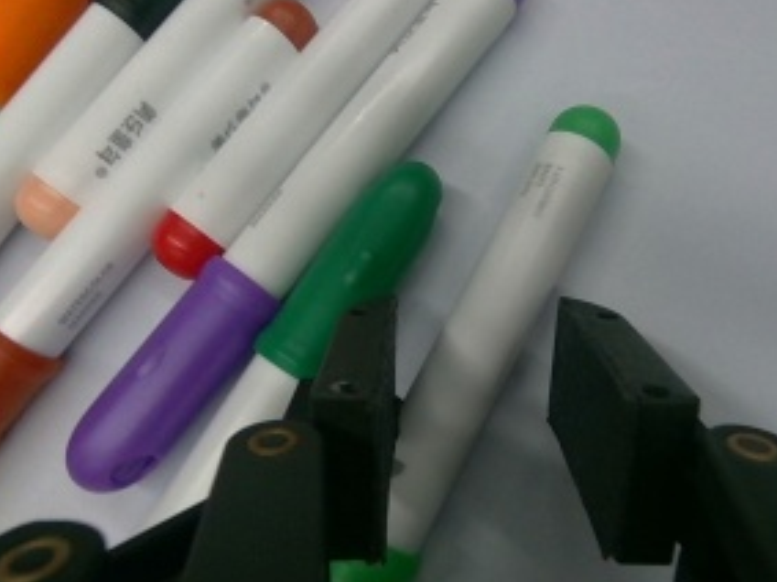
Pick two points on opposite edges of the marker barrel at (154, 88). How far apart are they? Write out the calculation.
Real span ≈ 1.3 cm
Edges: (129, 64), (171, 104)
Apparent span = sqrt((171 - 129)^2 + (104 - 64)^2) = 58 px
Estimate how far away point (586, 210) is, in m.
0.117
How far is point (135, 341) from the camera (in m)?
0.125
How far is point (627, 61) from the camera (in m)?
0.133
